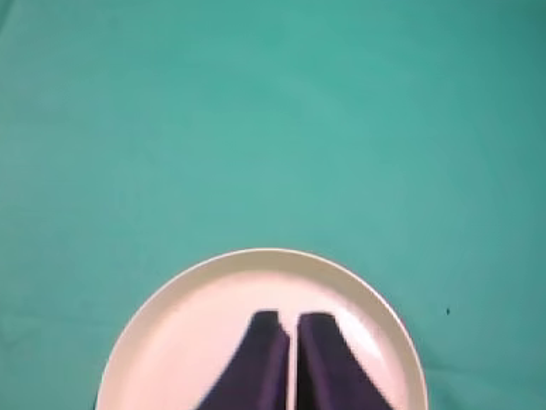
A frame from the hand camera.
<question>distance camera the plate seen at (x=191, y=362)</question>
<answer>441 millimeters</answer>
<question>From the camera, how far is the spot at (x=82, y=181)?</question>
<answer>510 millimeters</answer>
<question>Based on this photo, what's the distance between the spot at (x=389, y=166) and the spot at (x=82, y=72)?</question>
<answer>257 millimeters</answer>
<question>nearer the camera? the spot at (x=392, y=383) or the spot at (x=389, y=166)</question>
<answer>The spot at (x=392, y=383)</answer>
